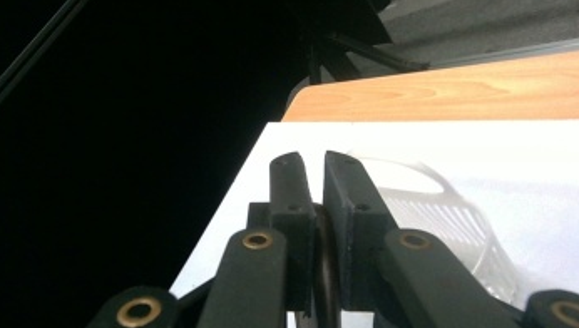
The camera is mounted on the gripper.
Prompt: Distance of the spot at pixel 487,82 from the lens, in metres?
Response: 0.415 metres

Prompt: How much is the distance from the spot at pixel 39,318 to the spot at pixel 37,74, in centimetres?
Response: 66.3 centimetres

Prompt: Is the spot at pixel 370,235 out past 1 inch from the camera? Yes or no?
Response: yes

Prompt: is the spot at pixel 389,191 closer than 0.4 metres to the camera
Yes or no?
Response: yes

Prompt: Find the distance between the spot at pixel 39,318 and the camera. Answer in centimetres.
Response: 96.6 centimetres

